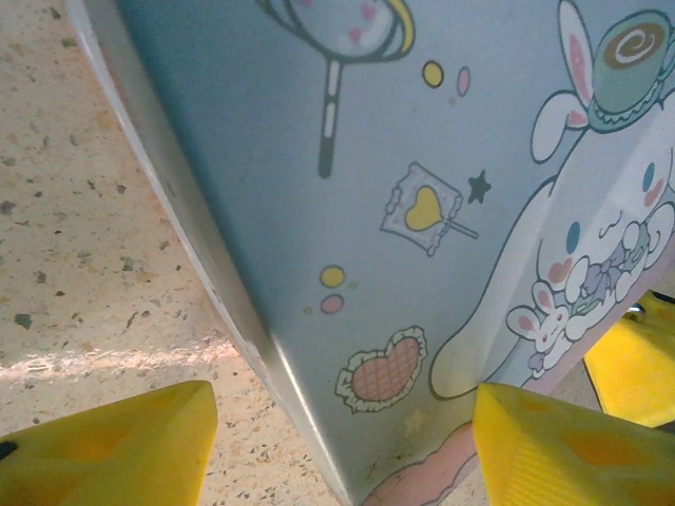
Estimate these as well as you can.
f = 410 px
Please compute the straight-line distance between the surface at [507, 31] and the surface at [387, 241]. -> 36 millimetres
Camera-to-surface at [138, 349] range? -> 121 millimetres
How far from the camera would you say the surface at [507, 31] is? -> 61 millimetres
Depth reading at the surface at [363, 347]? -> 65 millimetres
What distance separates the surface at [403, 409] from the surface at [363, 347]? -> 20 millimetres
